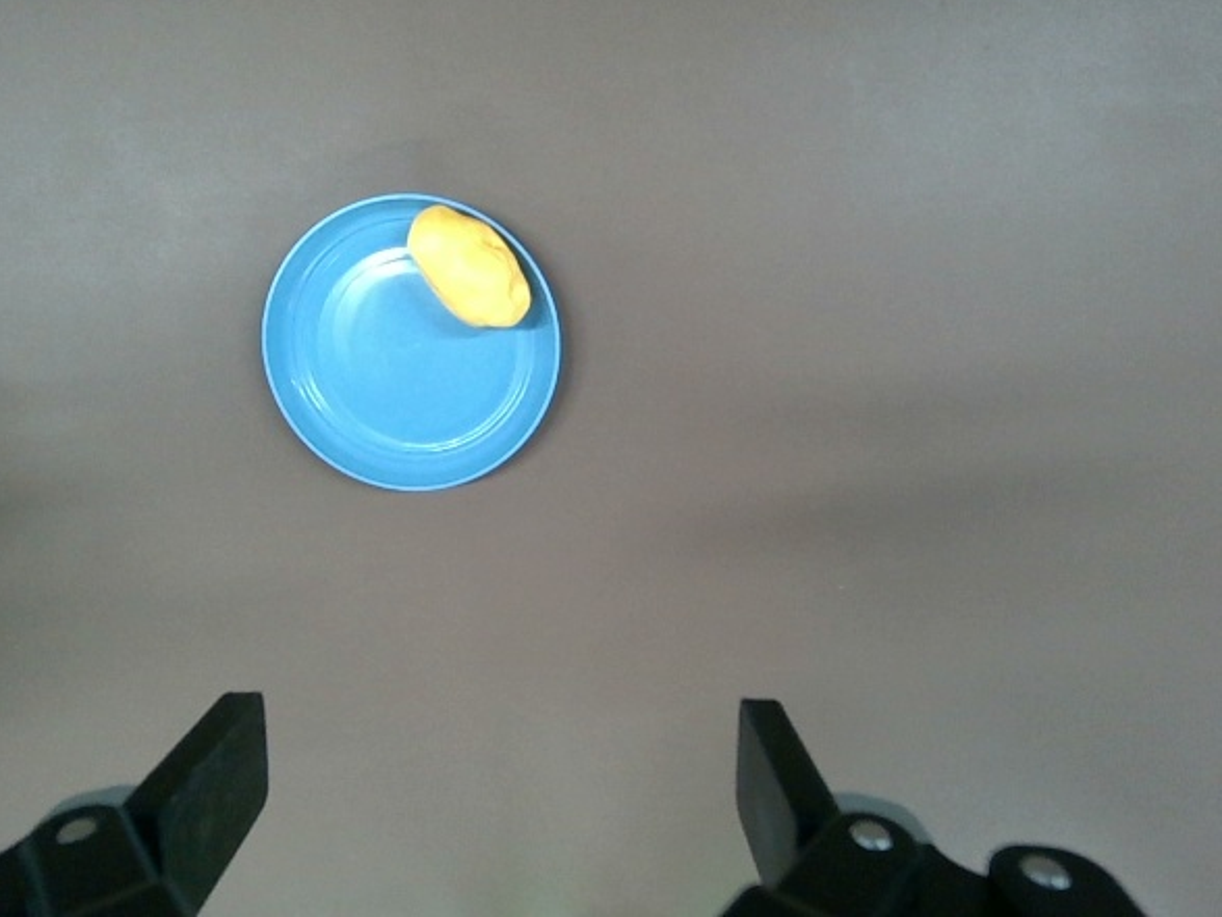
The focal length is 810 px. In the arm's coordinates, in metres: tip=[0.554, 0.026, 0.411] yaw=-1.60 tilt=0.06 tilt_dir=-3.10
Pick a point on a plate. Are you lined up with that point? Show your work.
Plate: at (412, 398)
Where the gripper would land: (538, 410)
Gap right in the picture ≈ -0.087 m
Gap up in the picture ≈ 0.008 m
Picture right, in the arm's axes = (cos(yaw), sin(yaw)) = (cos(-1.60), sin(-1.60)) = (-0.029, -1.000)
Picture up, in the arm's axes = (-sin(yaw), cos(yaw)) = (1.000, -0.029)
Move = gap right × picture right + gap up × picture up = -0.087 × (-0.029, -1.000) + 0.008 × (1.000, -0.029) = (0.011, 0.087) m
Target = tip + move = (0.554, 0.026) + (0.011, 0.087) = (0.565, 0.113) m
Length of the move = √(0.011² + 0.087²) = 0.088 m
Lined up (within 0.02 m)? 0.088 ≥ 0.02, so no
